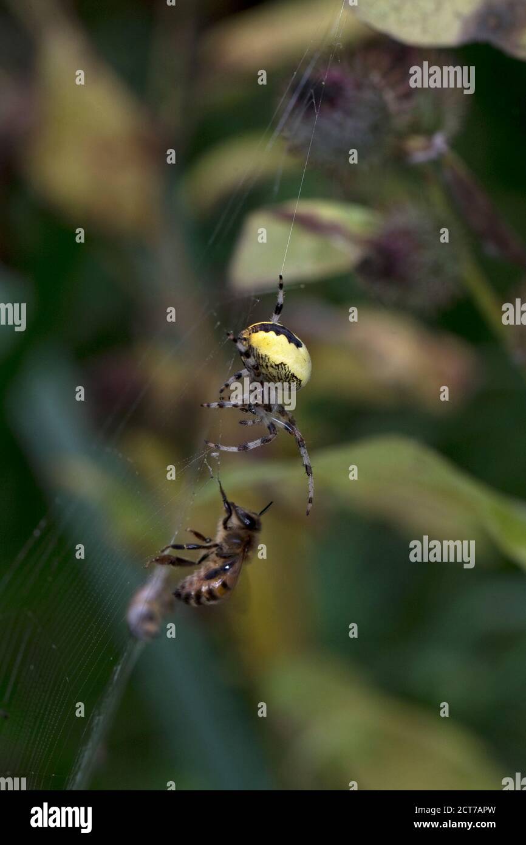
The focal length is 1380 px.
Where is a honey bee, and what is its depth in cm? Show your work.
Position in the image: (216, 555)
Opposite edges: (180, 600), (269, 502)
Apparent size = √((269 - 180)² + (600 - 502)²) = 132 px
Physical size ≈ 1.8 cm
Distance = focal length × physical size / apparent size = 1380 × 1.8 / 132 = 18.8 cm
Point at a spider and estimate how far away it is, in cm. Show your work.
Position in the image: (273, 368)
Opposite edges: (279, 277), (307, 513)
Apparent size = √((307 - 279)² + (513 - 277)²) = 238 px
Physical size ≈ 3.0 cm
Distance = focal length × physical size / apparent size = 1380 × 3.0 / 238 = 17.4 cm
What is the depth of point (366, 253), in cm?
21.0
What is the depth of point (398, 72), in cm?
20.2
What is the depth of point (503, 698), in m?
0.265
